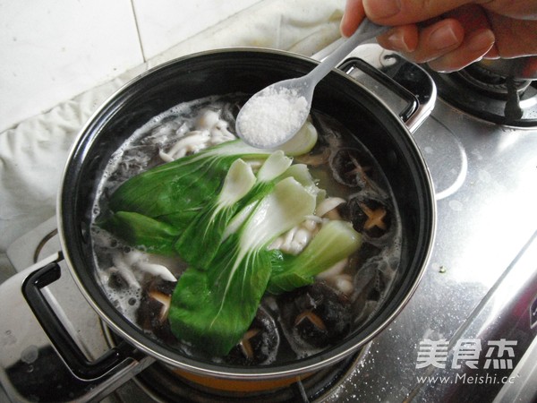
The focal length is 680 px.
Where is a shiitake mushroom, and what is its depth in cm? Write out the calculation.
Position in the image: (315, 315)
Opposite edges: (281, 315), (351, 316)
Size in pixels = √((351 - 281)² + (316 - 315)²) = 70 px
Real size ≈ 4.2 cm
Distance = focal length · real size / size in pixels = 680 · 4.2 / 70 = 40.8 cm
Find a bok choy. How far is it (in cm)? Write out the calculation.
Position in the image: (236, 272)
Opposite edges: (188, 340), (297, 183)
Size in pixels = √((297 - 188)² + (340 - 183)²) = 191 px
Real size ≈ 11.7 cm
Distance = focal length · real size / size in pixels = 680 · 11.7 / 191 = 41.7 cm
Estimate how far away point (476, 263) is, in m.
0.486
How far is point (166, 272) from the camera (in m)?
0.424
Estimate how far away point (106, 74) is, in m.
0.543
